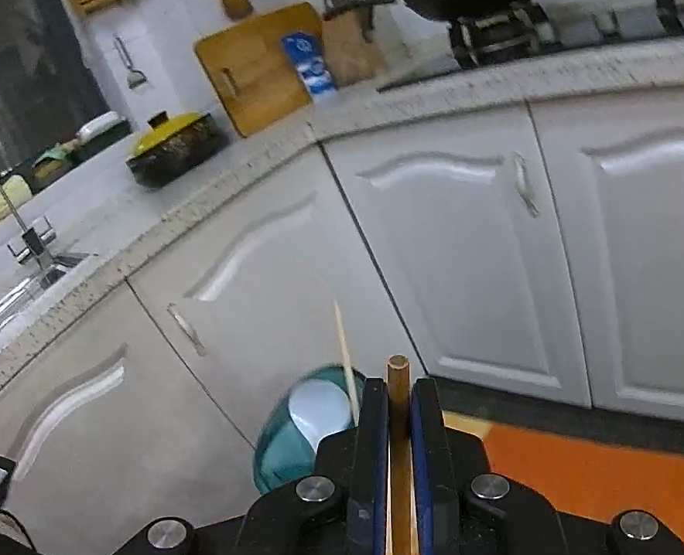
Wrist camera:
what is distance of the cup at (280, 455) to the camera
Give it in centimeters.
Approximately 38.9 cm.

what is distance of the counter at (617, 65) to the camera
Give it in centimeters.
Approximately 46.5 cm.

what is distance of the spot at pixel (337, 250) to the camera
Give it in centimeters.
Approximately 99.5 cm.

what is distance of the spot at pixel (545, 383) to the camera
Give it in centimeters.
Approximately 94.4 cm.

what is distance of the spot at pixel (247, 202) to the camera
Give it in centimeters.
Approximately 83.6 cm.

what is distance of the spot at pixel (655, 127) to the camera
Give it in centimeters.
Approximately 49.5 cm.

